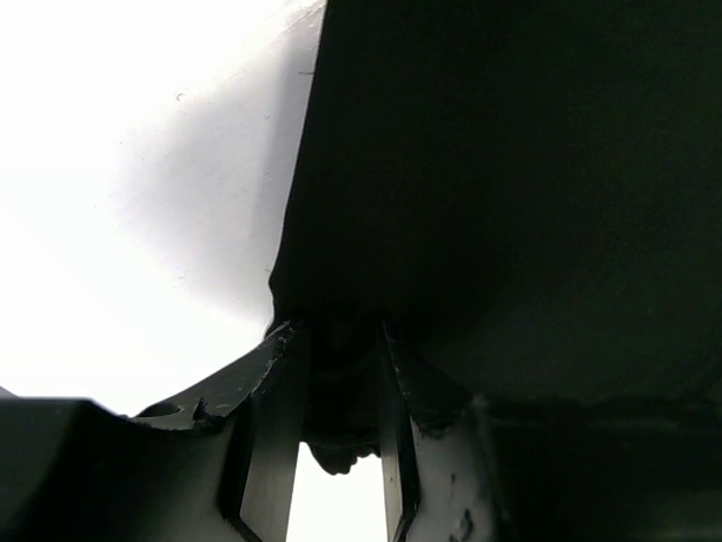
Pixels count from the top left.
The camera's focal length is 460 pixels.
Question: Judging by depth only, is the surface at (17, 260) nearer to the viewer than the surface at (45, 145)? Reply YES or NO.
Answer: NO

Question: Pick the nearer of the surface at (682, 13) and the surface at (658, 227). Use a full sentence.
Answer: Between the surface at (682, 13) and the surface at (658, 227), the one more in the foreground is the surface at (682, 13).

Question: Give me the direct distance from the black cloth @ (514, 167) to the surface at (591, 171). [cm] Use a full sentence.
Answer: The black cloth @ (514, 167) and the surface at (591, 171) are 1.9 cm apart.

